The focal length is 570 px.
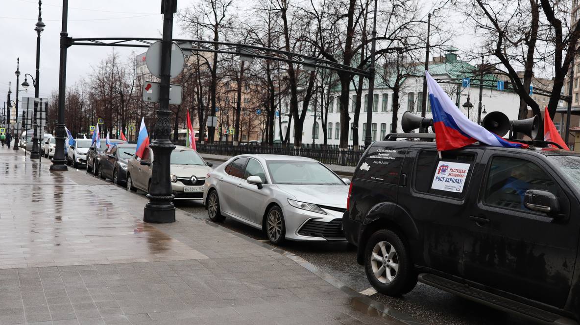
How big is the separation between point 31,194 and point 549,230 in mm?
12353

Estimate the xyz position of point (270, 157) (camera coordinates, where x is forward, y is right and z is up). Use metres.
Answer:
(10.60, -0.36, 0.10)

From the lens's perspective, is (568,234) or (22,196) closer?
(568,234)

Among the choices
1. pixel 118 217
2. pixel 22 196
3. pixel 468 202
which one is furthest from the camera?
pixel 22 196

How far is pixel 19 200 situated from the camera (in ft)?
40.6

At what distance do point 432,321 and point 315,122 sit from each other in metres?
66.5

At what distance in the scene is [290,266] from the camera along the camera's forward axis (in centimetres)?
706

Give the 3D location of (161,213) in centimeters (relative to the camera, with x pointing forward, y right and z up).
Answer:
(1001, -228, -91)

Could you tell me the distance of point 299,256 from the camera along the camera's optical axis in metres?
8.15

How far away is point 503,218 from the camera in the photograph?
193 inches

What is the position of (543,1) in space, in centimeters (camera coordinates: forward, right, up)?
(1815, 806, 513)

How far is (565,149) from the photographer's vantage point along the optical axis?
19.9 feet

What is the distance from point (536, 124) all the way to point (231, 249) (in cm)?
419

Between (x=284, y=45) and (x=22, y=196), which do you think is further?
(x=284, y=45)

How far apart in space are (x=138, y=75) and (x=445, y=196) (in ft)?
220

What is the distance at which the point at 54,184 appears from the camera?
16526 millimetres

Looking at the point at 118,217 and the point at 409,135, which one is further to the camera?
the point at 118,217

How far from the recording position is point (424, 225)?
18.5ft

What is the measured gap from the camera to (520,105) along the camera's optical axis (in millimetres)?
22098

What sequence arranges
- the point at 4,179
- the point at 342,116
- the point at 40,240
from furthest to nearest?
the point at 342,116
the point at 4,179
the point at 40,240

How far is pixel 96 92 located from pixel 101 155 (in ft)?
143

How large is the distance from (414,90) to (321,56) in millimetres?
40550

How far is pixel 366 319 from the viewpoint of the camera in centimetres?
519
